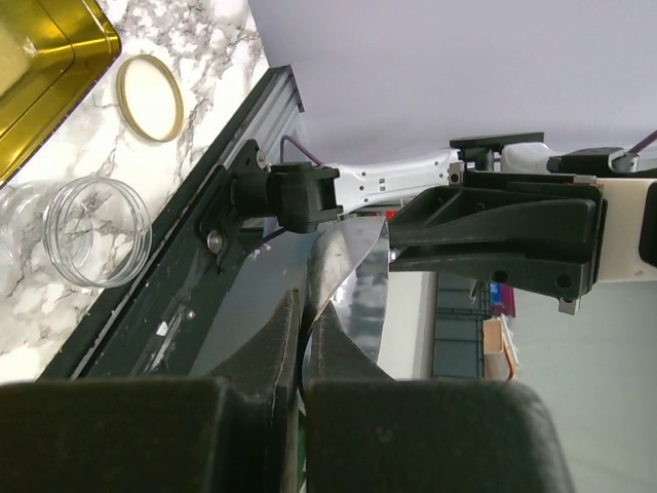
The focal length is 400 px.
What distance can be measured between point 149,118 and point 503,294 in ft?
8.782

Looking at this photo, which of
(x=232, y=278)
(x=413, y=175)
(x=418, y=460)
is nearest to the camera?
(x=418, y=460)

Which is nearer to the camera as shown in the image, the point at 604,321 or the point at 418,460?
the point at 418,460

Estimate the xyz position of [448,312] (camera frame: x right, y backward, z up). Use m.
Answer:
(0.749, -2.576, -0.393)

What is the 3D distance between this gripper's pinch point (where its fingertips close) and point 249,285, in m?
0.476

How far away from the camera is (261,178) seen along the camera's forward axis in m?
0.534

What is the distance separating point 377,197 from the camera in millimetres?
512

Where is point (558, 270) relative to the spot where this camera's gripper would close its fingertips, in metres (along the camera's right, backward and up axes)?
(0.129, -0.066, 0.008)

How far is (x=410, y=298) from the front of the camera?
269.2 cm

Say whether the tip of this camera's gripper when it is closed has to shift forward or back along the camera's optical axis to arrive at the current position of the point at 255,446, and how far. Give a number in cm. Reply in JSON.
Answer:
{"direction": "back", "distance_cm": 10.4}

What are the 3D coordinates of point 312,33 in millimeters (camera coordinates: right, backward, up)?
(-32, -674, 368)

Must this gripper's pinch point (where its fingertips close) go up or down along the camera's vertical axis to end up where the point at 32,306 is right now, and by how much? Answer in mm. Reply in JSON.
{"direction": "down", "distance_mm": 23}

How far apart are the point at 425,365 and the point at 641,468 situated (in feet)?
3.851

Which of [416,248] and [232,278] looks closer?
[416,248]

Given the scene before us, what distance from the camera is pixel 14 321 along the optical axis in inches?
11.46

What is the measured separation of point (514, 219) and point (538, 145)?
37.9 cm

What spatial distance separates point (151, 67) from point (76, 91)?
0.150m

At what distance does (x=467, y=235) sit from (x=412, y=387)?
7.95 inches

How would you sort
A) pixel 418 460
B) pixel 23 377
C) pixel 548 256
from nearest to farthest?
pixel 418 460, pixel 548 256, pixel 23 377

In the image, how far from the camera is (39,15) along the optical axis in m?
0.302

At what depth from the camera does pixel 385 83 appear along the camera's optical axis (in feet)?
2.343

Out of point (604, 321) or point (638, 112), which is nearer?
point (638, 112)

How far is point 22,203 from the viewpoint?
0.968 feet

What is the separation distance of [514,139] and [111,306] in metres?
0.543

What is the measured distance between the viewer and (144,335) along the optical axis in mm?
413

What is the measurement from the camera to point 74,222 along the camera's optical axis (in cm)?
33.5

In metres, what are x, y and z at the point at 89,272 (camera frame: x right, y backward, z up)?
(-0.212, -0.349, -0.019)
